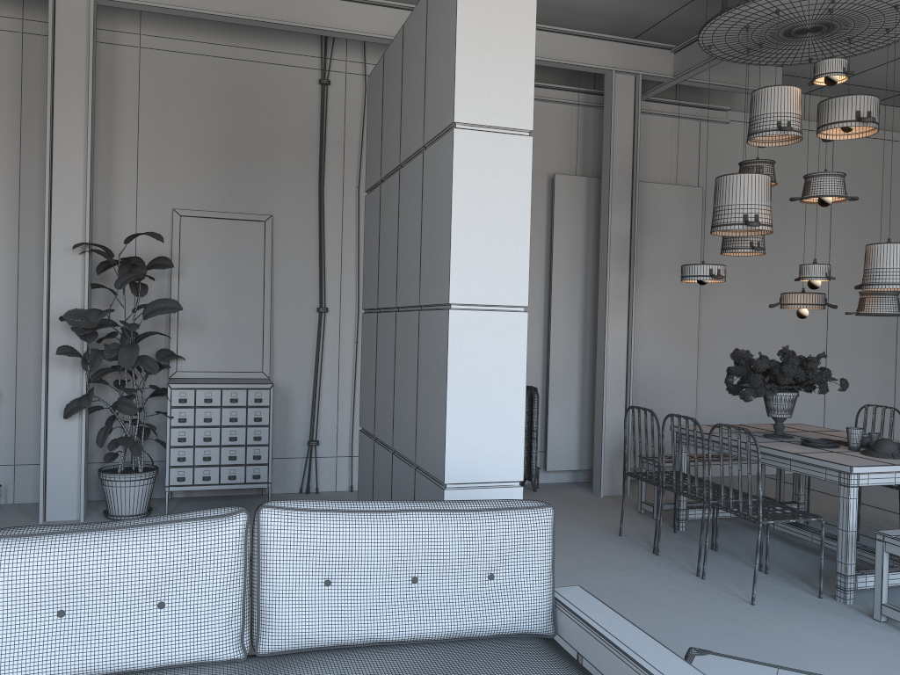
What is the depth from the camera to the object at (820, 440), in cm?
535.8
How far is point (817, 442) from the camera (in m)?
5.114
